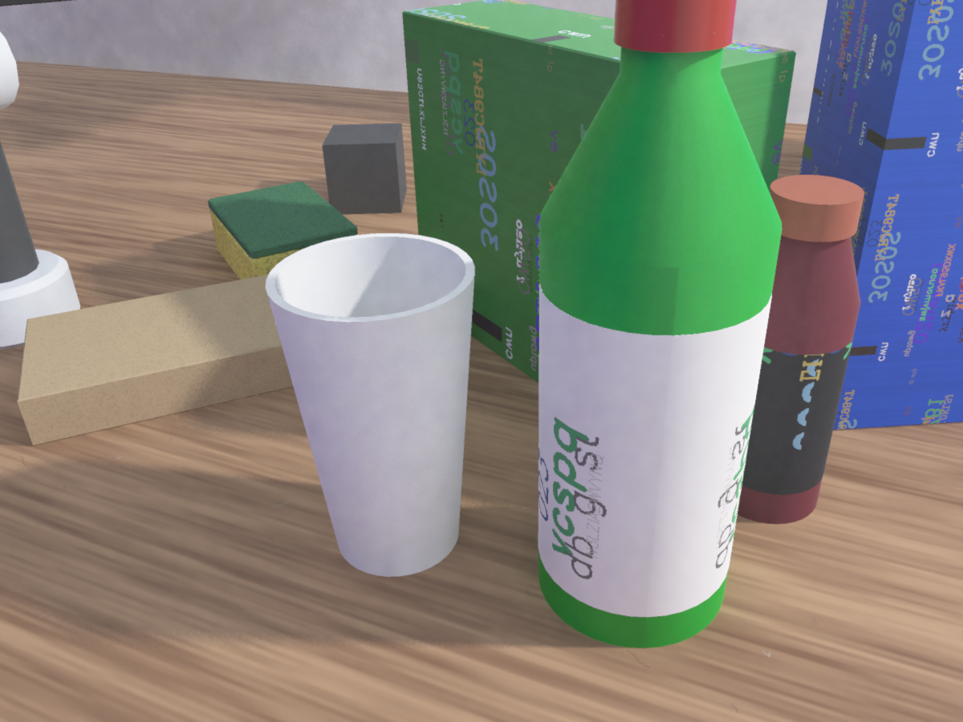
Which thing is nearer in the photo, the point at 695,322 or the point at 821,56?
the point at 695,322

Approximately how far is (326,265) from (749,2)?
0.684 meters

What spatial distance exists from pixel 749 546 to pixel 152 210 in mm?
530

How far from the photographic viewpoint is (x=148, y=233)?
0.627 meters

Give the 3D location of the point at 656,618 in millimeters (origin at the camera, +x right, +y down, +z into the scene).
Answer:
(58, 85, 282)

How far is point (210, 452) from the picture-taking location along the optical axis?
39.2 cm

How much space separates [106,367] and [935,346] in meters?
0.379

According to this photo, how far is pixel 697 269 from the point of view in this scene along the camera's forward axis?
21.8cm

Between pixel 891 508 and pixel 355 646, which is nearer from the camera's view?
pixel 355 646

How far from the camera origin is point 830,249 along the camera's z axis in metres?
0.288

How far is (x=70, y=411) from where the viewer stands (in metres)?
0.399

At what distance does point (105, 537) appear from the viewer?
0.344 meters

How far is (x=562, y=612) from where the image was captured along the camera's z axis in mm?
299

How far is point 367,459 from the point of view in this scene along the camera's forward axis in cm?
28.6

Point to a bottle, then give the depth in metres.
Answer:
[652,336], 0.228 metres

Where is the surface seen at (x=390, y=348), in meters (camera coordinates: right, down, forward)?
(-0.028, -0.004, 0.261)

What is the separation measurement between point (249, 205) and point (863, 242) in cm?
37.9

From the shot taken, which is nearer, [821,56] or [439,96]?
[821,56]
